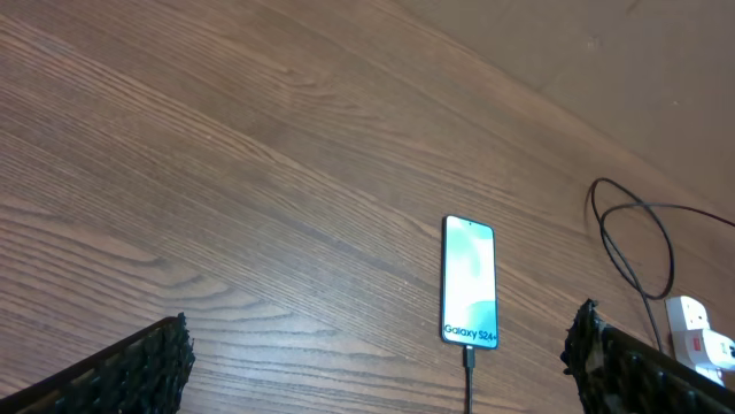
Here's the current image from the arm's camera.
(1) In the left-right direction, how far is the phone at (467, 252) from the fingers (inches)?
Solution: right 4.9in
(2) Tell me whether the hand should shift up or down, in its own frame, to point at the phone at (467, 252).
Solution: down
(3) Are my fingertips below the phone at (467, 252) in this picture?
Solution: yes
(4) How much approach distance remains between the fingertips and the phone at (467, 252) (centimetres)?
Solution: 32.6cm
